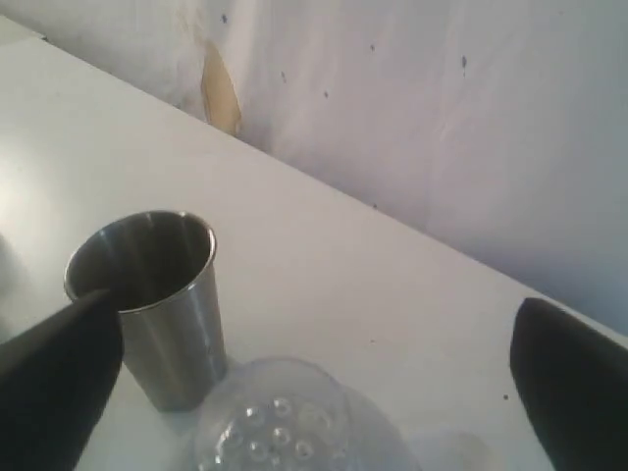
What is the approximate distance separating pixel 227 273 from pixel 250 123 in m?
0.285

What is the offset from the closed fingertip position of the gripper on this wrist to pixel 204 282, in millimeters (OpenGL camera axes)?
(-66, -7, -168)

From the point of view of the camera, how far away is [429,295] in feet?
1.336

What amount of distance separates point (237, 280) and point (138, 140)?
32.9 centimetres

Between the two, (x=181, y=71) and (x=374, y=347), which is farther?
(x=181, y=71)

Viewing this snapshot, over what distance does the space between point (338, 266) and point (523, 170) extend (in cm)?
18.0

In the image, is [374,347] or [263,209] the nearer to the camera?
[374,347]

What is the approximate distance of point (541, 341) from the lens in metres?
0.107

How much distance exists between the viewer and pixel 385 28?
44.6cm

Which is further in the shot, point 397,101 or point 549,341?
point 397,101

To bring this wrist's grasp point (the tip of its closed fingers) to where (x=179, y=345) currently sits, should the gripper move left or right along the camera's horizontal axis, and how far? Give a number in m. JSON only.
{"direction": "left", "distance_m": 0.085}

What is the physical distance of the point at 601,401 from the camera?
8.8 cm

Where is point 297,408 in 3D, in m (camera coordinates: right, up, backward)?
(-0.010, -0.135, -0.336)

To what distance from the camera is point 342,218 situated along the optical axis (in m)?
0.500

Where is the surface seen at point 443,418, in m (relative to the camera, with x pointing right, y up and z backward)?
(0.086, -0.135, -0.322)

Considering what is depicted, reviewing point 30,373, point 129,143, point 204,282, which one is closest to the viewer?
point 30,373

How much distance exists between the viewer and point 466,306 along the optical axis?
0.396 metres

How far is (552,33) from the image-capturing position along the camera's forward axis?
13.73 inches

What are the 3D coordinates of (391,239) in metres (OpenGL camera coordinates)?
(0.076, -0.025, -0.466)

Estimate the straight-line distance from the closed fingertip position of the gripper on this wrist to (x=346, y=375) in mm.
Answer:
249

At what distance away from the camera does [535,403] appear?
4.35 inches

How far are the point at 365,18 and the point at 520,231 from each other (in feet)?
0.798

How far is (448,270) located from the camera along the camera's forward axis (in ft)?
1.407

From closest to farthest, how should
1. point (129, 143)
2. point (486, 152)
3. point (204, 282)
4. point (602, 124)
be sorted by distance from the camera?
point (204, 282) → point (602, 124) → point (486, 152) → point (129, 143)

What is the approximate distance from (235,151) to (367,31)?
0.244 meters

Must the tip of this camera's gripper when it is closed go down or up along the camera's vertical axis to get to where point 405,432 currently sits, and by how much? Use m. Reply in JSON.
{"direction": "down", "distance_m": 0.108}

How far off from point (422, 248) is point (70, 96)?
658mm
